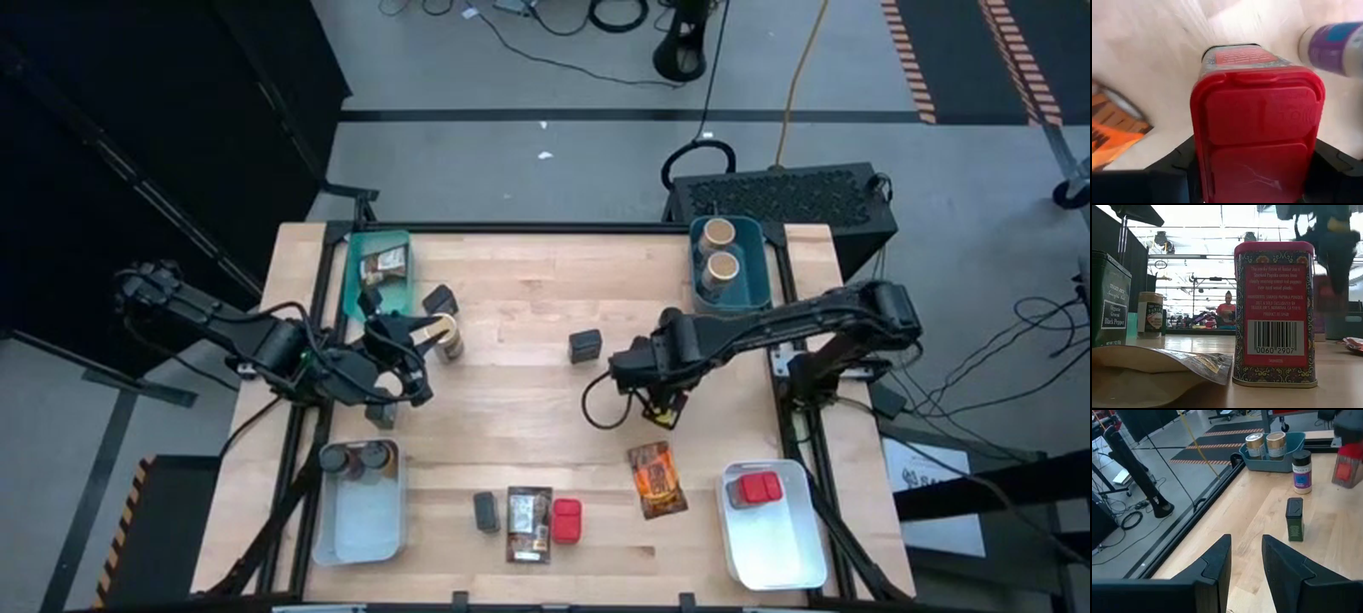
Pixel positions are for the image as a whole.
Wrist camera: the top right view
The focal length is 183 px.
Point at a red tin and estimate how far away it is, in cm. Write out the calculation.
Position in the image: (1257, 135)
Edges: (1192, 123), (1319, 123)
Span in pixels = 1319 - 1192 = 127 px
True span ≈ 4.6 cm
Distance from the camera = focal length × true span / span in pixels = 183 × 4.6 / 127 = 6.6 cm
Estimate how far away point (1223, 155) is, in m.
0.068
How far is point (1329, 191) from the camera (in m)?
0.064
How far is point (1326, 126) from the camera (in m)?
0.251
